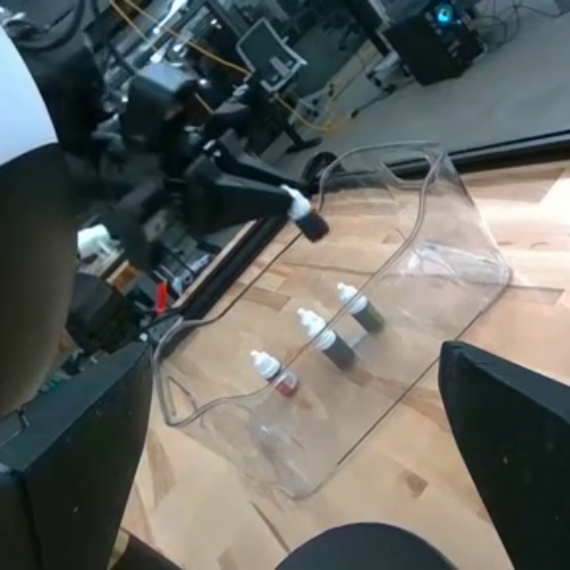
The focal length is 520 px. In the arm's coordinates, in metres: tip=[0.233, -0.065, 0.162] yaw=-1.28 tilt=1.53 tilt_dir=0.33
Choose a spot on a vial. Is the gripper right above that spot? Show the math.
Vial: pixel (361, 309)
Going straight down, the gripper lands: right of the picture
Offset right in the picture ~ -0.037 m
Offset up in the picture ~ 0.276 m
Picture right, in the arm's axes = (cos(yaw), sin(yaw)) = (cos(-1.28), sin(-1.28)) = (0.287, -0.958)
Picture up, in the arm's axes = (-sin(yaw), cos(yaw)) = (0.958, 0.287)
Move = offset right * picture right + offset up * picture up = -0.037 * (0.287, -0.958) + 0.276 * (0.958, 0.287) = (0.254, 0.115) m
Target = tip + move = (0.233, -0.065) + (0.254, 0.115) = (0.487, 0.050) m
Distance to move = sqrt(0.254**2 + 0.115**2) = 0.279 m
Lined up (within 0.02 m)? 0.279 >= 0.02, so no
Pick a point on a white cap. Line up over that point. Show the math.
White cap: pixel (266, 363)
Going straight down, the gripper lands: right of the picture
Offset right in the picture ~ -0.131 m
Offset up in the picture ~ 0.288 m
Picture right, in the arm's axes = (cos(yaw), sin(yaw)) = (cos(-1.28), sin(-1.28)) = (0.287, -0.958)
Picture up, in the arm's axes = (-sin(yaw), cos(yaw)) = (0.958, 0.287)
Move = offset right * picture right + offset up * picture up = -0.131 * (0.287, -0.958) + 0.288 * (0.958, 0.287) = (0.238, 0.208) m
Target = tip + move = (0.233, -0.065) + (0.238, 0.208) = (0.471, 0.143) m
Distance to move = sqrt(0.238**2 + 0.208**2) = 0.316 m
Lined up already (within 0.02 m)? 0.316 >= 0.02, so no
